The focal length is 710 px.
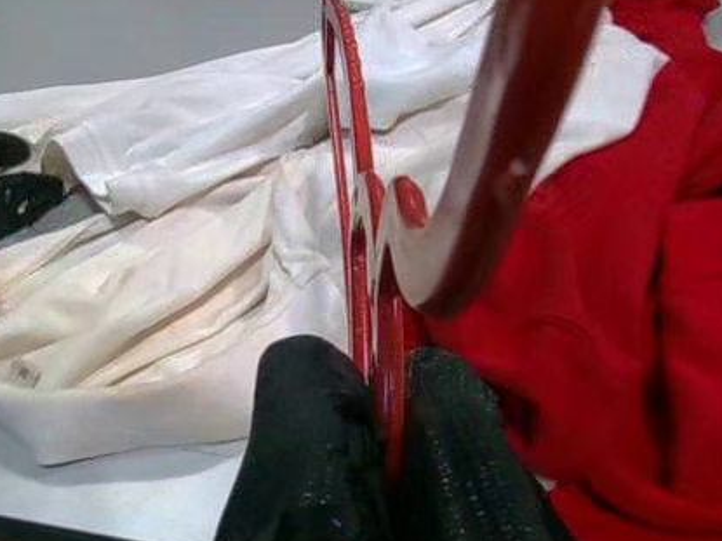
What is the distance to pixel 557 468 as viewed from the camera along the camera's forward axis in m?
0.229

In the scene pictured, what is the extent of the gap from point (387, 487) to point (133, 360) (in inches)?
9.34

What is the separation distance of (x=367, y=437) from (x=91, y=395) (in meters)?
0.202

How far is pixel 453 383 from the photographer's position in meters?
0.079

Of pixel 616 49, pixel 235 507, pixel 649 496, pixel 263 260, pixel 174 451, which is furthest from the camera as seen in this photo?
pixel 616 49

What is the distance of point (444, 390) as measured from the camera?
0.251ft

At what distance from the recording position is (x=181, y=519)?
23.6cm

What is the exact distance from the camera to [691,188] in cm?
31.7

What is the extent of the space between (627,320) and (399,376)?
18.5cm

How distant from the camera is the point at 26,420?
0.807 ft

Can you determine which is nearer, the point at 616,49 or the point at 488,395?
the point at 488,395

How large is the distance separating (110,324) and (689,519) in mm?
226

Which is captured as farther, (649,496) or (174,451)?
(174,451)

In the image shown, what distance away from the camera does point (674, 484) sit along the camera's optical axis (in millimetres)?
222

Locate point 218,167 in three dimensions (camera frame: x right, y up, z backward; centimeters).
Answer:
(-7.5, 5.4, -36.6)

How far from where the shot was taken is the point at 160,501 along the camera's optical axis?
0.241 m

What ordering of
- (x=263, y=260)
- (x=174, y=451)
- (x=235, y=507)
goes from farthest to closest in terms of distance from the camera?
1. (x=263, y=260)
2. (x=174, y=451)
3. (x=235, y=507)

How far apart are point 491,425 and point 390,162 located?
276mm

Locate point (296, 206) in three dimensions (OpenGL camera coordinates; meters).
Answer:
(-0.031, 0.031, -0.339)

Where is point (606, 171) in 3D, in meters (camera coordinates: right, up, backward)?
(0.107, 0.043, -0.311)

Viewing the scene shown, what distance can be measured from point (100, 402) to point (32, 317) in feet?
0.224

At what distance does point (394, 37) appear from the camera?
385mm
